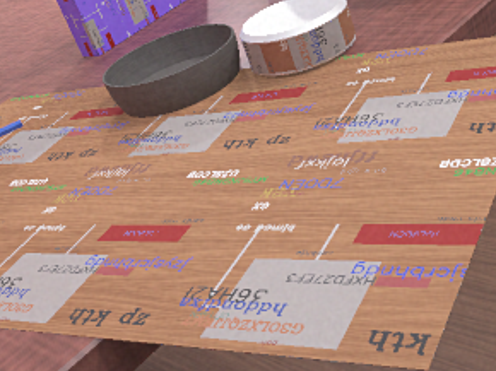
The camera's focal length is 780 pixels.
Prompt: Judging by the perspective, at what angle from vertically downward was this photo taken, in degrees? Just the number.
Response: 63

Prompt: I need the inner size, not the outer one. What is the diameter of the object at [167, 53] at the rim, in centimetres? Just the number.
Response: 10.8

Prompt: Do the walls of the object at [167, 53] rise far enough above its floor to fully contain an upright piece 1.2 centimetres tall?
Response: yes

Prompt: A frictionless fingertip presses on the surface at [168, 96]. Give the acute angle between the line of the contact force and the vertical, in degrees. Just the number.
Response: 79

